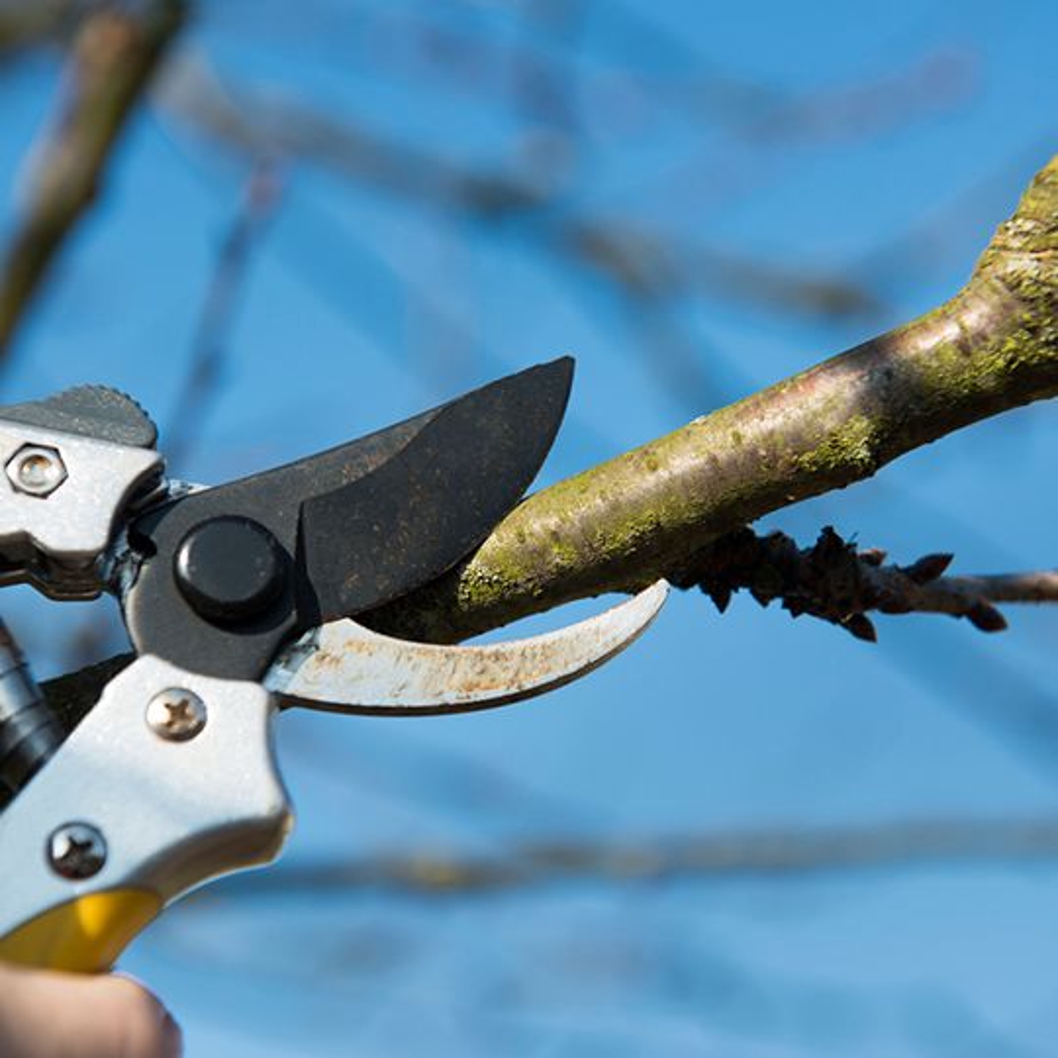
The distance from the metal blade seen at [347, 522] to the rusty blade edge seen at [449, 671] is 3.0 cm.
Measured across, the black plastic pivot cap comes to 1.7 cm.
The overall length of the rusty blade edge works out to 5.7 cm.
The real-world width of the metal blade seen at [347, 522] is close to 2.4 cm.
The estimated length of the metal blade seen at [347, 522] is 7.3 cm.
